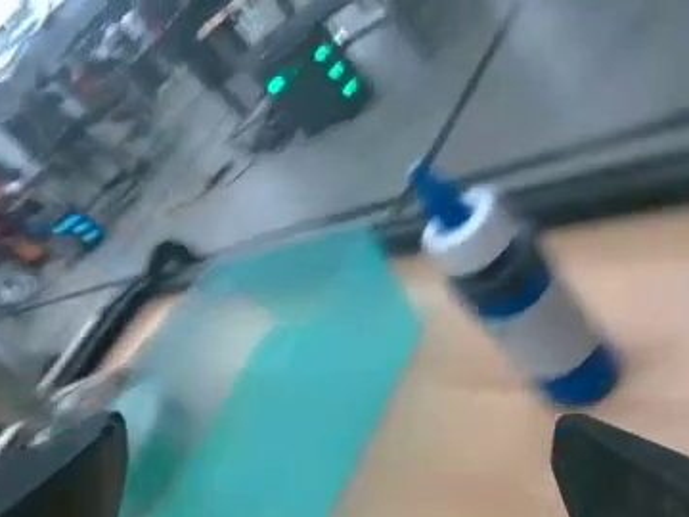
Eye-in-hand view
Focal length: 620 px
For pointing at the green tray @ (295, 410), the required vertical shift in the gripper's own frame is down.
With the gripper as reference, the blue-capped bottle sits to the right.
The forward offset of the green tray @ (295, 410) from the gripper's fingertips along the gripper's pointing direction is 0.169 m.
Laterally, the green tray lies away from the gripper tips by 0.008 m to the left.
